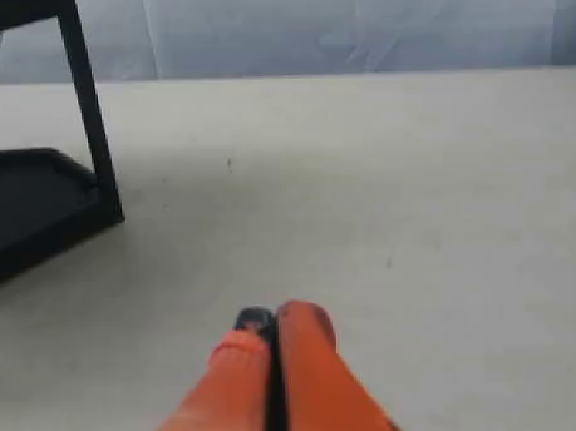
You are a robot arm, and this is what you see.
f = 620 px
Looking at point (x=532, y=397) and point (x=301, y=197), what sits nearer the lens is point (x=532, y=397).
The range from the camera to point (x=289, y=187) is 18.9 in.
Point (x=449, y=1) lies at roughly 25.7 in from the camera.
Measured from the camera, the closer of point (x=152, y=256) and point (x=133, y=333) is point (x=133, y=333).
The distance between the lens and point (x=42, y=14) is 14.2 in.
